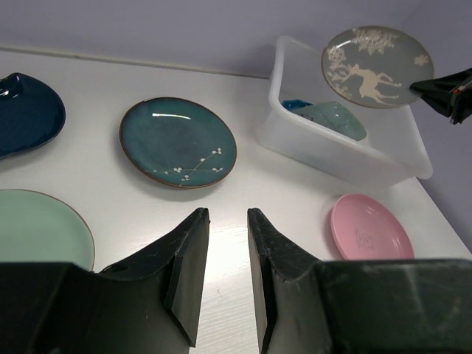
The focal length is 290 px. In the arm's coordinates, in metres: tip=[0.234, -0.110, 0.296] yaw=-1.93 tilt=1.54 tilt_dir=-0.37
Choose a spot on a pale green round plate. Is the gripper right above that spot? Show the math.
Pale green round plate: at (41, 230)
Where the gripper would land: (151, 322)
Gap right in the picture ≈ -0.158 m
Gap up in the picture ≈ 0.097 m
Picture right, in the arm's axes = (cos(yaw), sin(yaw)) = (cos(-1.93), sin(-1.93)) = (-0.352, -0.936)
Picture up, in the arm's axes = (-sin(yaw), cos(yaw)) = (0.936, -0.352)
Move = gap right * picture right + gap up * picture up = -0.158 * (-0.352, -0.936) + 0.097 * (0.936, -0.352) = (0.146, 0.114) m
New position = tip + move = (0.234, -0.110) + (0.146, 0.114) = (0.380, 0.004) m
Length of the move = sqrt(0.146^2 + 0.114^2) = 0.185 m
Lined up (within 0.02 m)? 0.185 >= 0.02, so no
